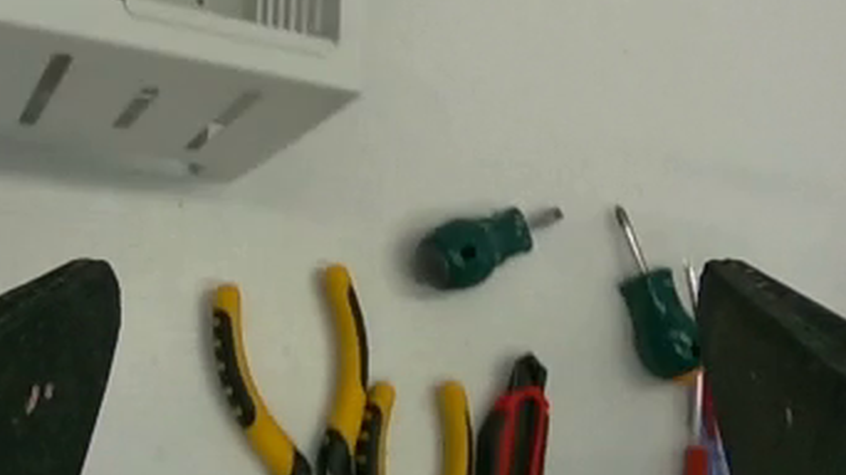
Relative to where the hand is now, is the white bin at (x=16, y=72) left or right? Left
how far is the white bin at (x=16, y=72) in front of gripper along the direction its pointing 130 mm
